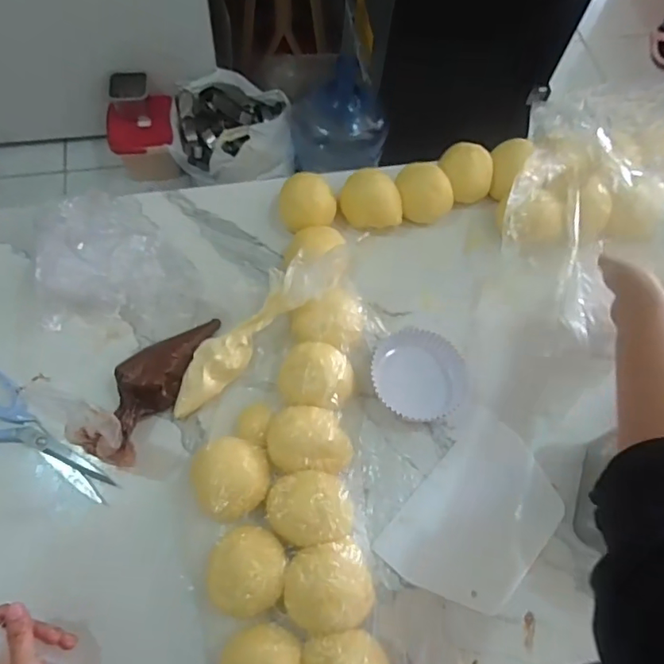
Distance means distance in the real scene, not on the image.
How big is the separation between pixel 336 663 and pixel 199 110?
146.8cm

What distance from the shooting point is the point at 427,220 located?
0.643m

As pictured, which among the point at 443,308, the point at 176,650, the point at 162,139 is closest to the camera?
the point at 176,650

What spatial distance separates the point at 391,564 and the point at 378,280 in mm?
315

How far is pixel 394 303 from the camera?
1.968 ft

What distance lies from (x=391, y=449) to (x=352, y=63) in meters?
1.054

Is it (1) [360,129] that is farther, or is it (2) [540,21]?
(1) [360,129]

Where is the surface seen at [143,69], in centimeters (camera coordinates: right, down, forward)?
(-53.3, -73.7, 147.1)

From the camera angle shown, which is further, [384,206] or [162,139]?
[162,139]

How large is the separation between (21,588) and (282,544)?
0.250 m

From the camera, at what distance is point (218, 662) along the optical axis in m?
0.430

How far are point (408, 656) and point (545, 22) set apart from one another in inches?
48.25

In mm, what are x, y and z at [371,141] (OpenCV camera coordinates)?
(106, -511, 1408)

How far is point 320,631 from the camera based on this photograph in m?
0.420

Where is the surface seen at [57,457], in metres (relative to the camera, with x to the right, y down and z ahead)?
(-0.280, 0.128, 0.502)

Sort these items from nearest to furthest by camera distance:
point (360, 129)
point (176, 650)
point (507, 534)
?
1. point (176, 650)
2. point (507, 534)
3. point (360, 129)

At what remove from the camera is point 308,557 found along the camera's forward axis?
437 millimetres

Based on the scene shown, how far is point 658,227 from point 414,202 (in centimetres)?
27.7

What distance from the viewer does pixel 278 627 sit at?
1.403 feet

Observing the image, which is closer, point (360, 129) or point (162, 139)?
point (360, 129)

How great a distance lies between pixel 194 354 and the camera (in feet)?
1.723

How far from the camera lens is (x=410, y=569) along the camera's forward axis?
47.3 centimetres

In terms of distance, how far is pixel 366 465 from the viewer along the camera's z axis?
51.5cm
